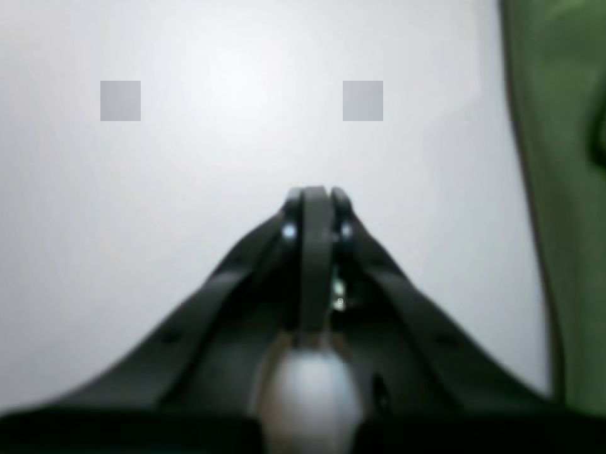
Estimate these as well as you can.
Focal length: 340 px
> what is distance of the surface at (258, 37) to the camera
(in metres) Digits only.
0.121
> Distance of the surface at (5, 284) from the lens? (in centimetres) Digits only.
11.5
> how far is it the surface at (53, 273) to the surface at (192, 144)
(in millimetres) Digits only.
63
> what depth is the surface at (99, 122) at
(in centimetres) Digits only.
11.8
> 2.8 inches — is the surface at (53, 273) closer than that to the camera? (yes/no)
no
